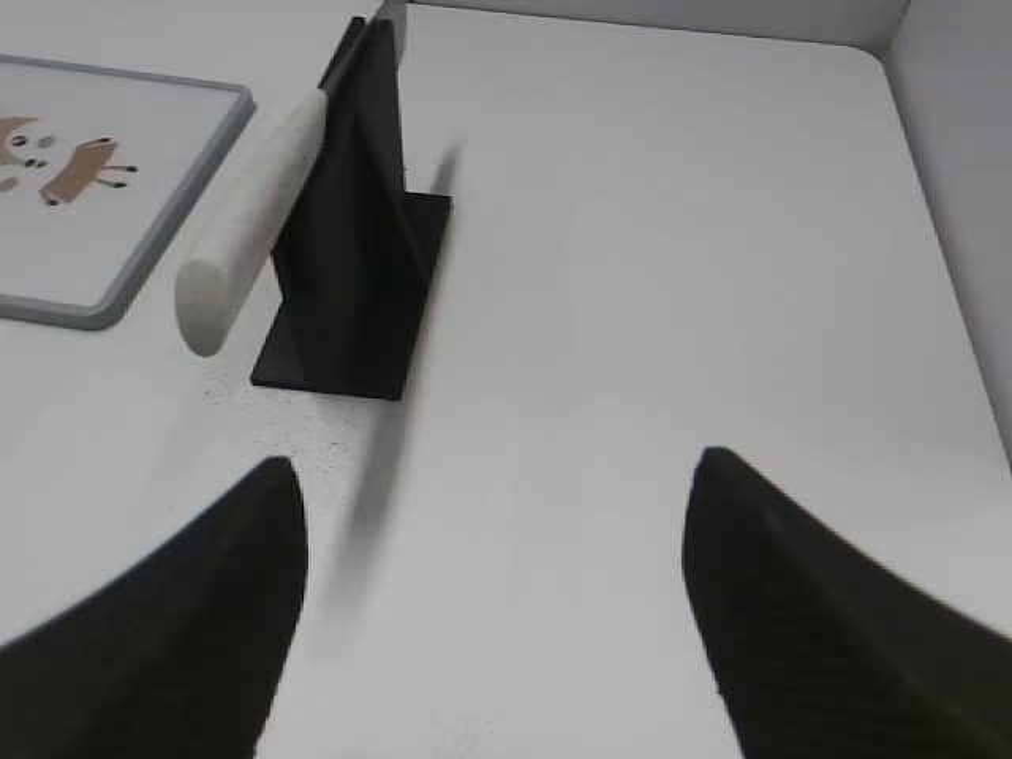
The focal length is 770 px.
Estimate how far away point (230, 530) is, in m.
0.09
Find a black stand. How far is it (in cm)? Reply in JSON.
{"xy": [356, 252], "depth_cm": 38.1}
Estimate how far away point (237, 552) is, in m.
0.09
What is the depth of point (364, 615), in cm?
32.9
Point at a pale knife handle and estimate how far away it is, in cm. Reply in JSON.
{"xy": [219, 272], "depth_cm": 24.6}
